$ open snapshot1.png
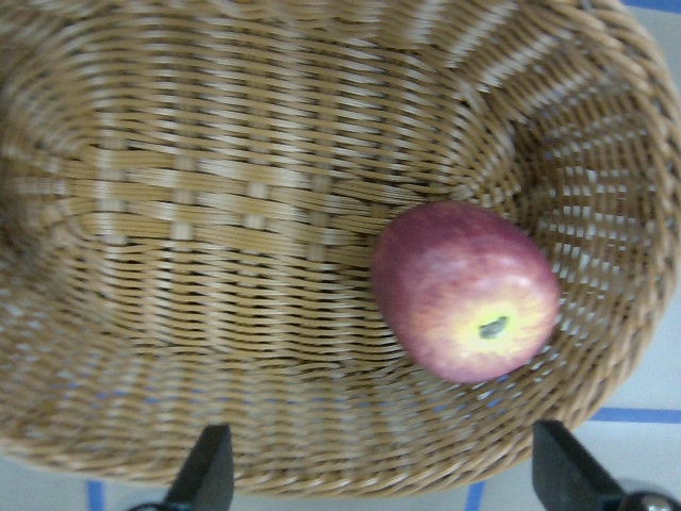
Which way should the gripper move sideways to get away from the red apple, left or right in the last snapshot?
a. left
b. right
a
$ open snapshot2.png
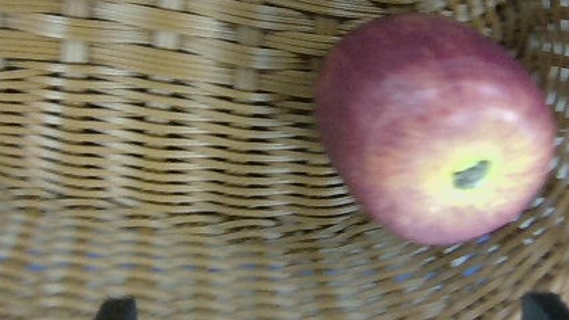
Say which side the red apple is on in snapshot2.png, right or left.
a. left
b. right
b
